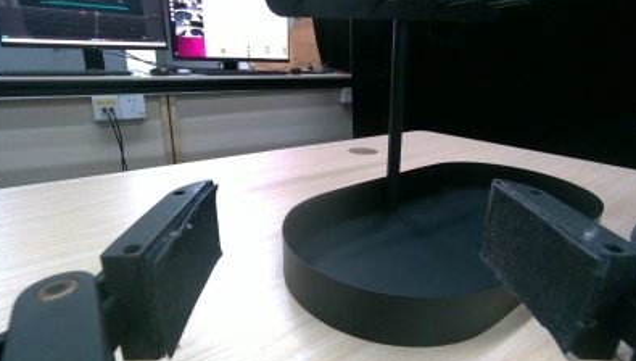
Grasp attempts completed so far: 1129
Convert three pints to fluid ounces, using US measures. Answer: 48 US fluid ounces
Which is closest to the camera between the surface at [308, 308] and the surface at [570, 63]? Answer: surface at [308, 308]
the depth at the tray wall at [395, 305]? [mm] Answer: 174
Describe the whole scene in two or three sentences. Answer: A gripper's two dark jaws reach over a pale table, with a black rounded tray-like base and an upright pole between them. Behind the table are two lit monitors on another desk, with a wall outlet and cables below. A large dark area fills the right side of the background.
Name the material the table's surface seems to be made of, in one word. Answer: Wood
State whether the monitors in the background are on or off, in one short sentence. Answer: The monitors are on.
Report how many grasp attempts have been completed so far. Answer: 1129 grasp attempts have been completed so far.
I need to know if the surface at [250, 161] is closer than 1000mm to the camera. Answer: yes
